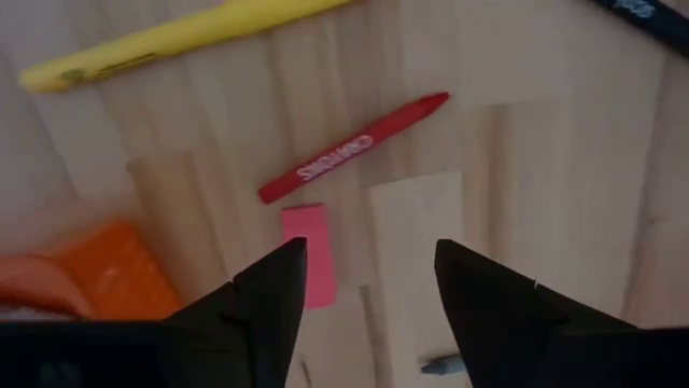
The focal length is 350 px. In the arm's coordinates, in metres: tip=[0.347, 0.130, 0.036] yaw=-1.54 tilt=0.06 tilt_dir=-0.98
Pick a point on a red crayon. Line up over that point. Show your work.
Red crayon: pixel (350, 151)
Going straight down, the gripper lands at: (363, 205)
Gap right in the image ~ -0.006 m
Gap up in the image ~ 0.025 m
Image right, in the arm's axes = (cos(yaw), sin(yaw)) = (cos(-1.54), sin(-1.54)) = (0.031, -1.000)
Image up, in the arm's axes = (-sin(yaw), cos(yaw)) = (1.000, 0.031)
Move = gap right * image right + gap up * image up = -0.006 * (0.031, -1.000) + 0.025 * (1.000, 0.031) = (0.025, 0.007) m
Target = tip + move = (0.347, 0.130) + (0.025, 0.007) = (0.372, 0.137) m
Distance to move = sqrt(0.025**2 + 0.007**2) = 0.026 m
Lined up before moving (within 0.02 m)? 0.026 >= 0.02, so no
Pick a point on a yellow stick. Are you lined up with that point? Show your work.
Yellow stick: pixel (172, 38)
Going straight down, the gripper lands at: (363, 205)
Gap right in the image ~ -0.068 m
Gap up in the image ~ 0.067 m
Image right, in the arm's axes = (cos(yaw), sin(yaw)) = (cos(-1.54), sin(-1.54)) = (0.031, -1.000)
Image up, in the arm's axes = (-sin(yaw), cos(yaw)) = (1.000, 0.031)
Move = gap right * image right + gap up * image up = -0.068 * (0.031, -1.000) + 0.067 * (1.000, 0.031) = (0.065, 0.070) m
Target = tip + move = (0.347, 0.130) + (0.065, 0.070) = (0.412, 0.200) m
Distance to move = sqrt(0.065**2 + 0.070**2) = 0.096 m
Lined up (within 0.02 m)? 0.096 >= 0.02, so no
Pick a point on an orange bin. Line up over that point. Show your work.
Orange bin: pixel (97, 269)
Going straight down, the gripper lands at: (363, 205)
Gap right in the image ~ -0.098 m
Gap up in the image ~ -0.011 m
Image right, in the arm's axes = (cos(yaw), sin(yaw)) = (cos(-1.54), sin(-1.54)) = (0.031, -1.000)
Image up, in the arm's axes = (-sin(yaw), cos(yaw)) = (1.000, 0.031)
Move = gap right * image right + gap up * image up = -0.098 * (0.031, -1.000) + (-0.011) * (1.000, 0.031) = (-0.014, 0.098) m
Target = tip + move = (0.347, 0.130) + (-0.014, 0.098) = (0.333, 0.228) m
Distance to move = sqrt((-0.014)**2 + 0.098**2) = 0.099 m
Lined up before moving (within 0.02 m)? 0.099 >= 0.02, so no
